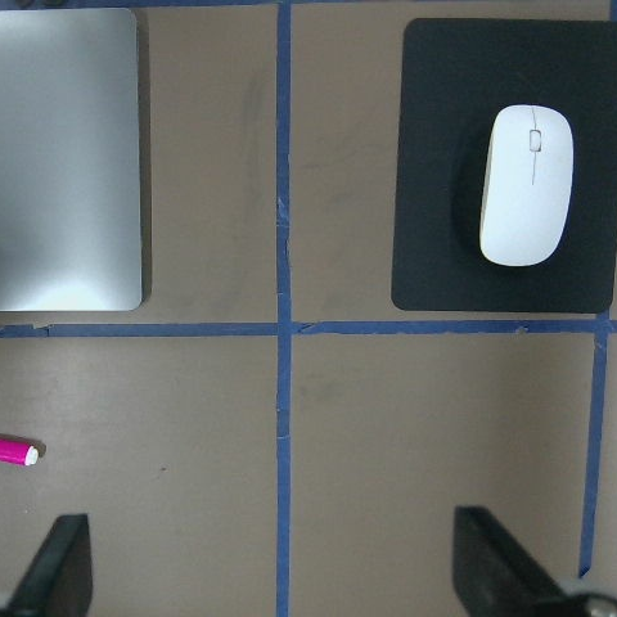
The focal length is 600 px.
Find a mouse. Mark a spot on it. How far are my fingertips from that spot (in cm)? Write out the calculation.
Where the fingertips would meet: at (267, 523), depth ~ 16.0 cm
Mouse: at (527, 176), depth ~ 40.7 cm
Forward = object depth - fingertip depth = 40.7 - 16.0 = 24.7 cm
Right of the fingertips ~ 19.5 cm
Down from the fingertips ~ -14.8 cm
Total distance = sqrt(forward**2 + right**2 + down**2) = sqrt(24.7**2 + 19.5**2 + (-14.8)**2) = 34.8 cm
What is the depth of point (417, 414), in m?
0.455
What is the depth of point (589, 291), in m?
0.441
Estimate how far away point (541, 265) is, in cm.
43.9
